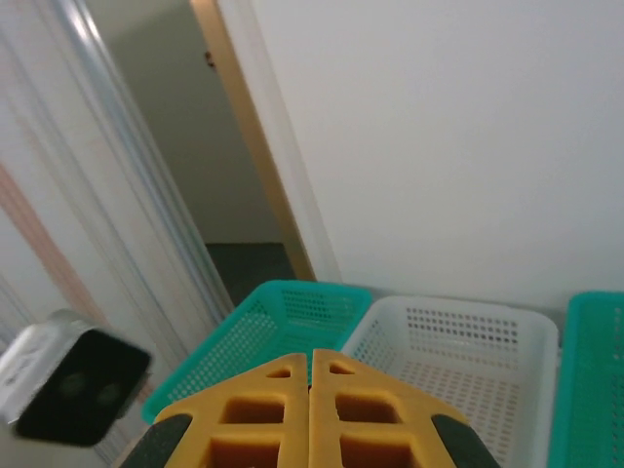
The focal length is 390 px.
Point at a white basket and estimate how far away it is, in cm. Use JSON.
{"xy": [484, 358], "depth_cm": 57.9}
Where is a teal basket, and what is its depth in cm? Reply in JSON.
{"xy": [588, 428], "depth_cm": 43.5}
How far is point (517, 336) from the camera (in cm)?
54.0
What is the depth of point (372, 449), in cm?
6.0
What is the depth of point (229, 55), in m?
0.662
